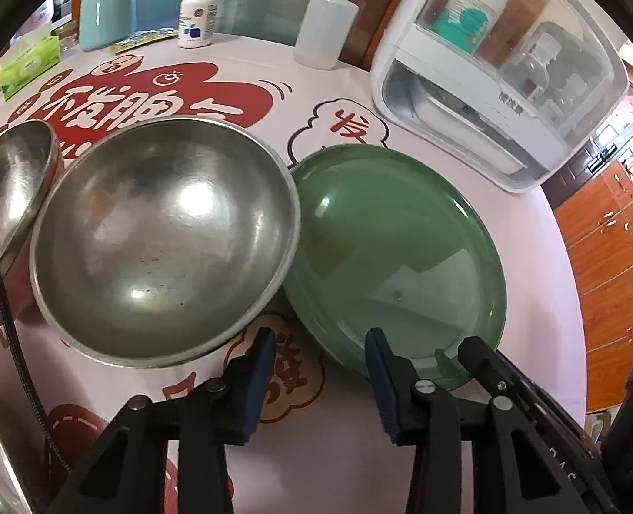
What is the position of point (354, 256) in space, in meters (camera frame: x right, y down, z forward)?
(0.023, -0.001, 0.159)

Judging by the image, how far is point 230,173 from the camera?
108 millimetres

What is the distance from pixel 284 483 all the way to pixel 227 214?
0.425ft

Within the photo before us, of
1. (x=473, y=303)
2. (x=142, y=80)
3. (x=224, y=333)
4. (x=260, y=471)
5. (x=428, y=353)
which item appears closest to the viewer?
(x=224, y=333)

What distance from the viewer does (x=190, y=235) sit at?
0.105m

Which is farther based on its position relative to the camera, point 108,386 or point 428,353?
point 428,353

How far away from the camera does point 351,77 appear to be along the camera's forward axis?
303 mm

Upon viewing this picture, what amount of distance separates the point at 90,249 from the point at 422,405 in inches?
5.36

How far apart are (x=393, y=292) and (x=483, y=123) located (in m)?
0.212

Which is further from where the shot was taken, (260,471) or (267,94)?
(267,94)

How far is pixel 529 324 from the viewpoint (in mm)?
190

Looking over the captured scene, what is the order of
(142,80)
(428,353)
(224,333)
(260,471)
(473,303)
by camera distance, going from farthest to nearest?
(142,80) > (473,303) > (428,353) > (260,471) > (224,333)

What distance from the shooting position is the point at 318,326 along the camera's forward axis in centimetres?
12.0

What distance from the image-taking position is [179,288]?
0.095m

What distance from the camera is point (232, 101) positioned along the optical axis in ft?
0.687

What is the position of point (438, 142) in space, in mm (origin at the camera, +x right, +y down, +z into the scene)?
(138, -132, 263)

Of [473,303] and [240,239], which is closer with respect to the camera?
[240,239]

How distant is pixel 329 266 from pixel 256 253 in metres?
0.061

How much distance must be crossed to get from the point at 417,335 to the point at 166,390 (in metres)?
0.140

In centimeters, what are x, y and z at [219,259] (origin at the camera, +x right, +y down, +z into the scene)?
(-3.9, 0.1, 10.2)

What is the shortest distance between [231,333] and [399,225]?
14.2 centimetres

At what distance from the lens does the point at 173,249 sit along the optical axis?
102mm

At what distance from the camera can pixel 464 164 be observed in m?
0.276
